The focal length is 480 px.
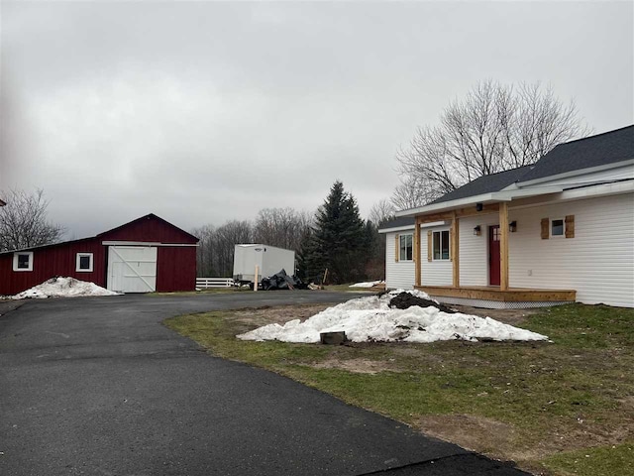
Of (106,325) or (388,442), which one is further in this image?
(106,325)

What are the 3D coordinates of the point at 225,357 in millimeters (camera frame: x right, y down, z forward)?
(-1526, 1988, 7961)

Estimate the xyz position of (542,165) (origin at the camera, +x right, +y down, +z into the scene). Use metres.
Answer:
(8.49, -2.74, 18.00)

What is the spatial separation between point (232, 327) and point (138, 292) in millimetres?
17877

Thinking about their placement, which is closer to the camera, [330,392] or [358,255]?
[330,392]

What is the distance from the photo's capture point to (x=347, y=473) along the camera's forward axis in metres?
3.53

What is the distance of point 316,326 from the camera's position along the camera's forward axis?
1039 cm

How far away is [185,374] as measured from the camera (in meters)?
6.68

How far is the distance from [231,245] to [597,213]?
55.7 metres

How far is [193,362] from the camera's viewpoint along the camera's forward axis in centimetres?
749

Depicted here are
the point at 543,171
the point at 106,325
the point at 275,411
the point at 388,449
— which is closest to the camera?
the point at 388,449

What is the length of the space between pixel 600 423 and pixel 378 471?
2617mm

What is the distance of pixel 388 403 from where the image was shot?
17.5ft

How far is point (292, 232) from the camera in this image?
221ft

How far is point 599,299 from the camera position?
43.4 feet

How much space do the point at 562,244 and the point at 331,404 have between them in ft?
38.4

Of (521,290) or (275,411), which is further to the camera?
(521,290)

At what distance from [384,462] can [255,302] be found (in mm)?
14530

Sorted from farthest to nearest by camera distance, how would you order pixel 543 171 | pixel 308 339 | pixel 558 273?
pixel 543 171 > pixel 558 273 > pixel 308 339

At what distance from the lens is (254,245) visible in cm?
3350

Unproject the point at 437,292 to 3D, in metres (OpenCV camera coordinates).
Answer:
(4.26, 1.91, 16.91)

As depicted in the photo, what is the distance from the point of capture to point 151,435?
168 inches

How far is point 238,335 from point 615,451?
7.59 m
